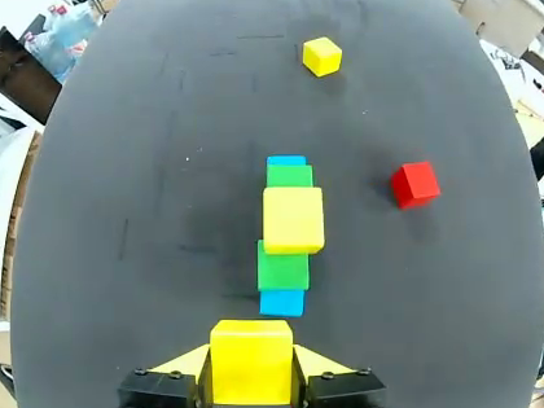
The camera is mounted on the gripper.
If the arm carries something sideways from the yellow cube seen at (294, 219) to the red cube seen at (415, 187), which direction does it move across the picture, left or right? Right
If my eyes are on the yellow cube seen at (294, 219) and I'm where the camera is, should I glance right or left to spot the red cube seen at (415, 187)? Right
